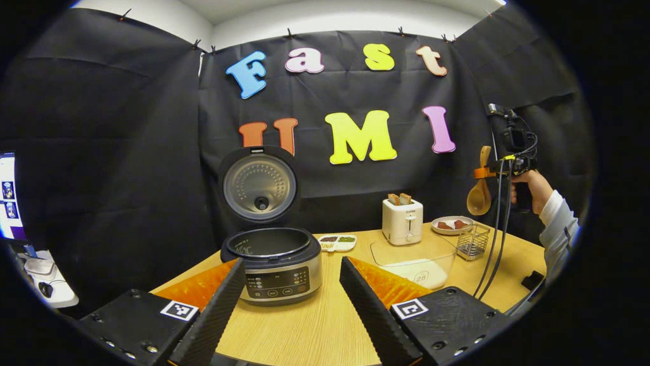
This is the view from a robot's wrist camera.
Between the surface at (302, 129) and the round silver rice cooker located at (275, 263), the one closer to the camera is the round silver rice cooker located at (275, 263).
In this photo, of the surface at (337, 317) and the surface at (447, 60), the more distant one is the surface at (447, 60).
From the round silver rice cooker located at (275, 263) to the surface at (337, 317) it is 187mm.
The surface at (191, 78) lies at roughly 868mm from the camera.
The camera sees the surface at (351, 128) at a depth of 969mm.
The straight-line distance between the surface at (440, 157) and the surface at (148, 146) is 1437mm.
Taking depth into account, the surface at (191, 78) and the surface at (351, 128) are 1024mm apart.
